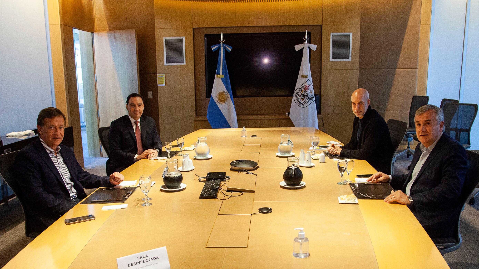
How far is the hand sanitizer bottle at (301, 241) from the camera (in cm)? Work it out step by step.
Opposite edges: (301, 227), (301, 258)
Actual size ≈ 11.9 cm
Apparent size = 258 − 227 = 31 px
Focal length ≈ 410 px
Distance from the camera = focal length × actual size ÷ apparent size = 410 × 11.9 ÷ 31 = 157.4 cm
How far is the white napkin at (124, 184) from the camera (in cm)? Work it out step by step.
Opposite edges: (114, 186), (137, 185)
Actual size ≈ 15.4 cm
Apparent size = √((137 − 114)² + (186 − 185)²) = 23 px
Distance from the camera = focal length × actual size ÷ apparent size = 410 × 15.4 ÷ 23 = 274.5 cm
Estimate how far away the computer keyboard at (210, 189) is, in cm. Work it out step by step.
Opposite edges: (199, 198), (221, 180)
Actual size ≈ 17.3 cm
Apparent size = √((221 − 199)² + (198 − 180)²) = 28 px
Distance from the camera = focal length × actual size ÷ apparent size = 410 × 17.3 ÷ 28 = 253.3 cm
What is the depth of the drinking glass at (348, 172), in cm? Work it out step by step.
Opposite edges: (351, 159), (348, 183)
Actual size ≈ 14.6 cm
Apparent size = √((351 − 348)² + (183 − 159)²) = 24 px
Distance from the camera = focal length × actual size ÷ apparent size = 410 × 14.6 ÷ 24 = 249.4 cm
